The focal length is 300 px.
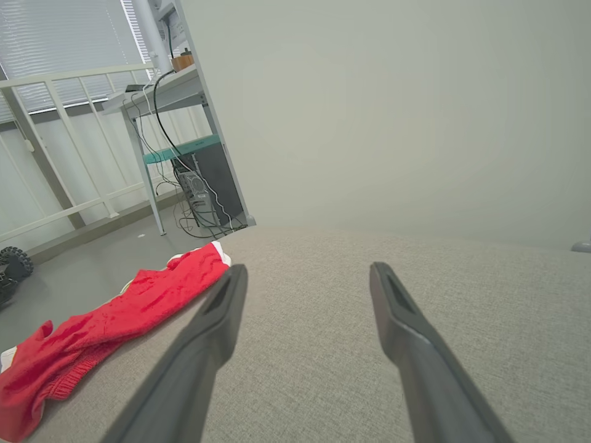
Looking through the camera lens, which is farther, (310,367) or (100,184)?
(100,184)

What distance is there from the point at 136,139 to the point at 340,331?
1765mm

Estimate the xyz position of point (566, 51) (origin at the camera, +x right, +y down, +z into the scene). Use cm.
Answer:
(41.2, -26.1, 45.0)

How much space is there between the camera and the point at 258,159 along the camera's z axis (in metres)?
0.98

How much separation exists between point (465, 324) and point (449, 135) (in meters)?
0.47

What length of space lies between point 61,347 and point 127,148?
2.43m

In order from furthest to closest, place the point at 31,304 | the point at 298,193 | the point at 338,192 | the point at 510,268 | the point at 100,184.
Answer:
1. the point at 100,184
2. the point at 31,304
3. the point at 298,193
4. the point at 338,192
5. the point at 510,268

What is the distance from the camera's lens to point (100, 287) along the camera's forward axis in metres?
1.45

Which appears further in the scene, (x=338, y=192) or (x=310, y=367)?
(x=338, y=192)

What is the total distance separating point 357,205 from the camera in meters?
0.81

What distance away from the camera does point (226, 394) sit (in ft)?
0.78

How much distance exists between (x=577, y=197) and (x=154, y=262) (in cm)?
168.4

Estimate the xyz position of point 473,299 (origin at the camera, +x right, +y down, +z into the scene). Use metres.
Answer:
(0.161, 0.071, 0.264)

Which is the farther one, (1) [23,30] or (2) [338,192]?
(1) [23,30]

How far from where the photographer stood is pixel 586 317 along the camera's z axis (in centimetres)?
21.6

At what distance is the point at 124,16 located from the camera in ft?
7.69

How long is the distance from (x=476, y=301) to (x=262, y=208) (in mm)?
874

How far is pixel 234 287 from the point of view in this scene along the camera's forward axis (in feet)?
0.29

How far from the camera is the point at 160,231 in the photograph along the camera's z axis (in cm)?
203.3

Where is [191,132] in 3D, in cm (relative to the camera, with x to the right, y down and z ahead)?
(-89.9, -76.0, 268.4)

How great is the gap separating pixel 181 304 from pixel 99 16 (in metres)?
2.72

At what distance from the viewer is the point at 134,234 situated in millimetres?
2130

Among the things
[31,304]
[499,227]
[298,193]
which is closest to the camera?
[499,227]
